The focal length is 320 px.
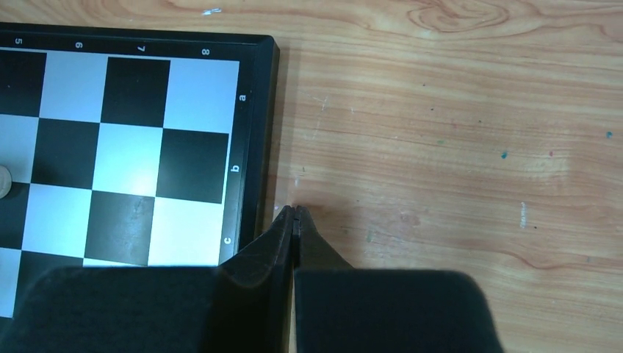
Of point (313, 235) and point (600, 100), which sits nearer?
point (313, 235)

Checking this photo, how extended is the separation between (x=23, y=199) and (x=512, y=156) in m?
0.230

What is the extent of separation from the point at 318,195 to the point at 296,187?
0.037ft

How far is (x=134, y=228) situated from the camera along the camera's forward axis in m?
0.144

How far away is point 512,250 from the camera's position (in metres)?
0.143

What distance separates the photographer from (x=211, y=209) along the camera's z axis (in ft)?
0.467

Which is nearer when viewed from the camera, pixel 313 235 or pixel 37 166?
pixel 313 235

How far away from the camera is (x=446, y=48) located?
0.149 m

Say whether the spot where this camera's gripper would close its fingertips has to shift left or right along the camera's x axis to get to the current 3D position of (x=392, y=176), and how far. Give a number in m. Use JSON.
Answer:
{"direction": "right", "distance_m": 0.045}

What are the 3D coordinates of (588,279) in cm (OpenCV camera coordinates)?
(12.4, 4.7, 13.9)

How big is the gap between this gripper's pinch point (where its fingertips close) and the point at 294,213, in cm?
1.6

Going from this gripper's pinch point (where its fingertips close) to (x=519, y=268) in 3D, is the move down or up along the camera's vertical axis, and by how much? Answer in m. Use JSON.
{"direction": "down", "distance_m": 0.023}

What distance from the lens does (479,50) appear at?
0.147 m

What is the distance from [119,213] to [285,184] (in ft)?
0.254

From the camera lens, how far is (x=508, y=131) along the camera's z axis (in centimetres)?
14.5

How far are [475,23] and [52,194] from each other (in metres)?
0.215

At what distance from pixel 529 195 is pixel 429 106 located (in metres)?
0.061

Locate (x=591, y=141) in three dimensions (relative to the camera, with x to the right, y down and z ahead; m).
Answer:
(0.128, -0.015, 0.141)

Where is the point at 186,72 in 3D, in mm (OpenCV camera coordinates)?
(-57, -47, 146)

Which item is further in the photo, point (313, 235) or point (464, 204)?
point (464, 204)

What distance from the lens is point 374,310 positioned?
1.23 inches

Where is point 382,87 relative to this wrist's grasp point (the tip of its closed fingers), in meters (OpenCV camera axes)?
(0.041, -0.061, 0.002)

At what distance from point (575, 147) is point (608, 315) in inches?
2.96

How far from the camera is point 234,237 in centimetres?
14.1

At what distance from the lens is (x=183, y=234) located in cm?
14.2
